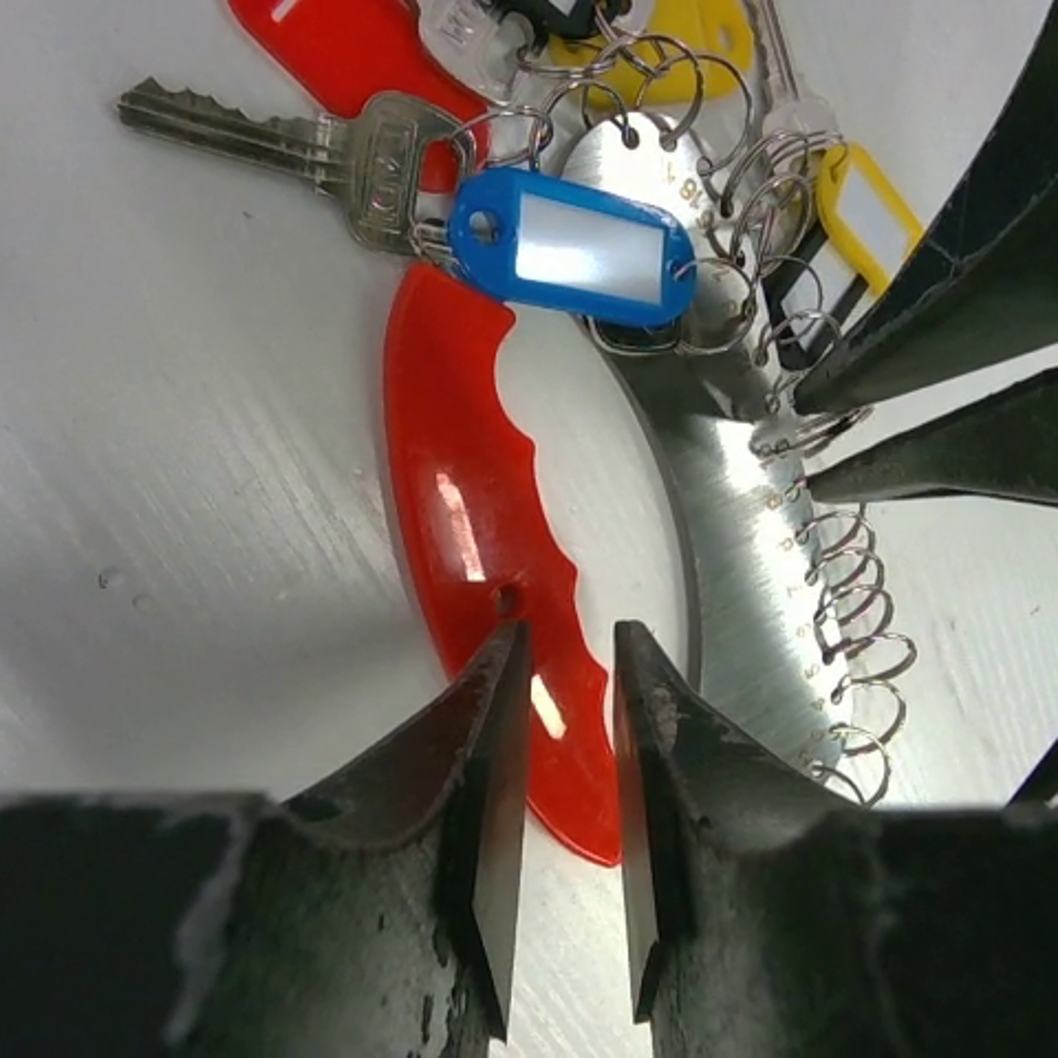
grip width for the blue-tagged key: 2.2 centimetres.
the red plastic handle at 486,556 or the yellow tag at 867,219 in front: The red plastic handle.
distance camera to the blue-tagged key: 14.4 centimetres.
